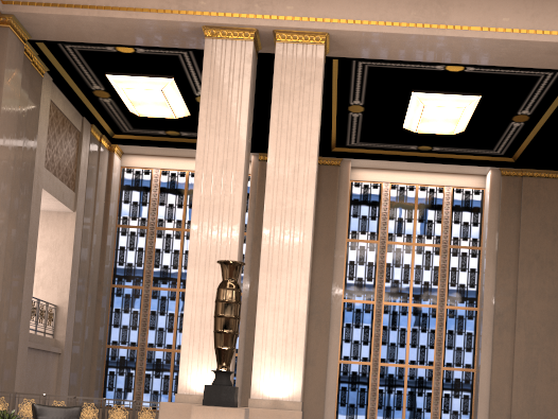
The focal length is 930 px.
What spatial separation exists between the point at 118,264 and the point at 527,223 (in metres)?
8.92

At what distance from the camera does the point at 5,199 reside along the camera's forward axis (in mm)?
14059

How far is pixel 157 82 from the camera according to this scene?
54.4ft

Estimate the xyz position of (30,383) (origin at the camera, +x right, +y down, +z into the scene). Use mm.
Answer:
(-4333, 3024, 16158)

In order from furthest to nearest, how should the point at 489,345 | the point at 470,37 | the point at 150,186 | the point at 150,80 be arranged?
the point at 150,186, the point at 489,345, the point at 150,80, the point at 470,37

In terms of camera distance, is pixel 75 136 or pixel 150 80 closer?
pixel 150 80

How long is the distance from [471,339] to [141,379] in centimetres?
724

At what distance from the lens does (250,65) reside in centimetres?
1375

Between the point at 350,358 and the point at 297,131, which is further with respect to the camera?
the point at 350,358

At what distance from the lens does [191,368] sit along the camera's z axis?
12896mm

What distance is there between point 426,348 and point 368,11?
28.9 ft

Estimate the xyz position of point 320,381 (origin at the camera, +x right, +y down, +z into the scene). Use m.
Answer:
(0.88, 3.60, 19.38)

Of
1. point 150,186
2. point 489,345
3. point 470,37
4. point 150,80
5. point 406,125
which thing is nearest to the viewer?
point 470,37

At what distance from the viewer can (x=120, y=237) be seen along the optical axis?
68.5 ft

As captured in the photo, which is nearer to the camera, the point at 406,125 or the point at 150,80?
the point at 150,80

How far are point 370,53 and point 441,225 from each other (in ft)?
23.2

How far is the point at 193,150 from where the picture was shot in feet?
67.4

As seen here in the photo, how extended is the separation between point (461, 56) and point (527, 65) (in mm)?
1030

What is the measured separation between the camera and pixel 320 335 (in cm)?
1958

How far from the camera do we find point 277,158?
530 inches

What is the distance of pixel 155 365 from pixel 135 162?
178 inches

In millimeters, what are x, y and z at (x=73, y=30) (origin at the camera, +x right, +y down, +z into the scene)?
(-3036, -2622, 14422)

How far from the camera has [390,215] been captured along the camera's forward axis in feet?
67.8
